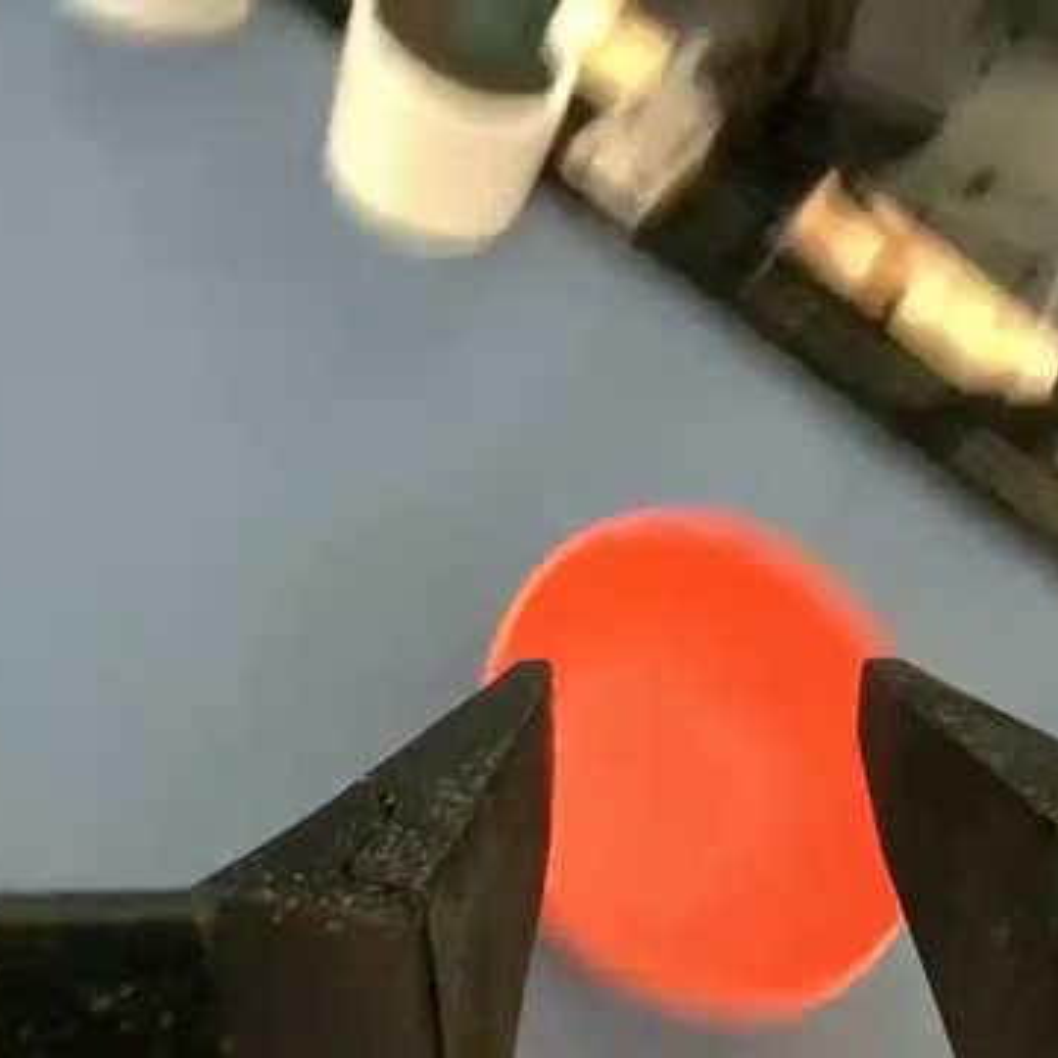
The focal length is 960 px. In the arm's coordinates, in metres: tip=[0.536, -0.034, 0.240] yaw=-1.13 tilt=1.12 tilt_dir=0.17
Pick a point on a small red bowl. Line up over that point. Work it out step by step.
Small red bowl: at (721, 897)
Where the gripper would land: (280, 1051)
Gap right in the image: about 0.128 m
Gap up in the image: about 0.056 m
Image right, in the arm's axes = (cos(yaw), sin(yaw)) = (cos(-1.13), sin(-1.13)) = (0.427, -0.904)
Image up, in the arm's axes = (-sin(yaw), cos(yaw)) = (0.904, 0.427)
Move = gap right * image right + gap up * image up = 0.128 * (0.427, -0.904) + 0.056 * (0.904, 0.427) = (0.105, -0.092) m
Goal = tip + move = (0.536, -0.034) + (0.105, -0.092) = (0.641, -0.126) m
Distance to move = sqrt(0.105^2 + (-0.092)^2) = 0.140 m
Lined up to begin with (within 0.02 m)? 0.140 >= 0.02, so no
